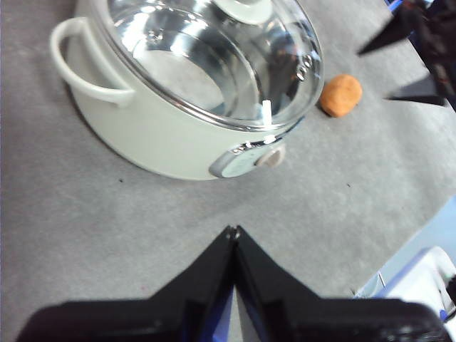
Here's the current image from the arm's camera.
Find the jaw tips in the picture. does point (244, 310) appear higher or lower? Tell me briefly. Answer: In the picture, point (244, 310) appears lower than the jaw tips.
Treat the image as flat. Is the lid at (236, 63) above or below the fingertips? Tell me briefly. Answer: The lid at (236, 63) appears above the fingertips in the image.
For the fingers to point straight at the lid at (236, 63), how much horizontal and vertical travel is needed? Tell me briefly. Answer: 5 mm right and 56 mm up, then it's aligned.
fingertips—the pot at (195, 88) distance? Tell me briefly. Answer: Roughly 327 mm.
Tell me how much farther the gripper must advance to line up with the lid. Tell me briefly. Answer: Roughly 327 mm.
